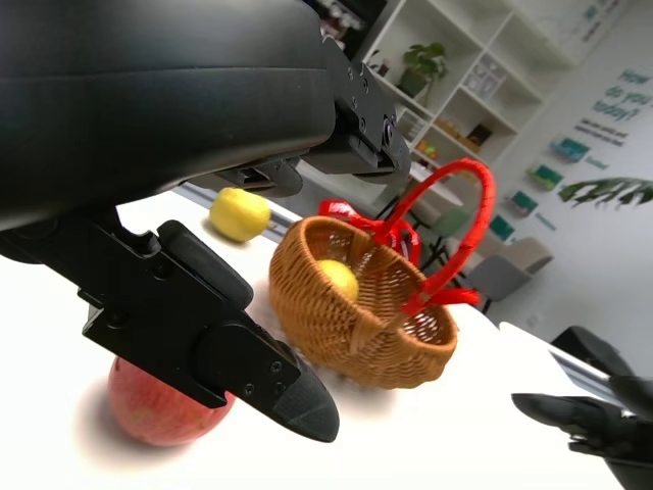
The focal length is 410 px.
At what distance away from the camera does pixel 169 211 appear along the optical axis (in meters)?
0.430

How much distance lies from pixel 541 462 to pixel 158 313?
1.659 feet

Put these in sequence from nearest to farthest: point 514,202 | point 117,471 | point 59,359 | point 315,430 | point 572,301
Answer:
point 315,430, point 117,471, point 59,359, point 572,301, point 514,202

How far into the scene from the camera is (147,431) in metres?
0.205

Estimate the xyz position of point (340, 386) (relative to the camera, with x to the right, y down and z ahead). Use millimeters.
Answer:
(7, 125, 356)

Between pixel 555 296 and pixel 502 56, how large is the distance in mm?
2193

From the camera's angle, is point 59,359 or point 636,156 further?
point 636,156

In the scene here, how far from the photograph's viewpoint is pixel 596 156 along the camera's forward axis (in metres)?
2.973

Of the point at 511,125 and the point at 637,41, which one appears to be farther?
the point at 511,125

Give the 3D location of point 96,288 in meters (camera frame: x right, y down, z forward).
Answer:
(-0.045, 0.008, 0.077)

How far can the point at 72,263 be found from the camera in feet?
0.242

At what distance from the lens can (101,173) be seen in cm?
5.7

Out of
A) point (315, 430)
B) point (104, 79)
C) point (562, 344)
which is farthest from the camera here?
point (562, 344)

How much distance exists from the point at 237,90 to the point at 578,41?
4.256 meters

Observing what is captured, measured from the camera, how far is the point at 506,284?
2764 millimetres

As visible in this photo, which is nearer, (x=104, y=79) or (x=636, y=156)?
(x=104, y=79)

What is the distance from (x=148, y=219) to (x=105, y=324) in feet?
1.131

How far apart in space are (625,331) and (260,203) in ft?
8.916

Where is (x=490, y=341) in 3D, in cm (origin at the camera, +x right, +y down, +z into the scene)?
(26.2, 16.0, 66.7)

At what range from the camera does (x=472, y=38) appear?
11.104ft

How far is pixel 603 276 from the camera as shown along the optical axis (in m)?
2.606

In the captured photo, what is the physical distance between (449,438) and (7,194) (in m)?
0.416

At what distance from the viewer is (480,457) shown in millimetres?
388
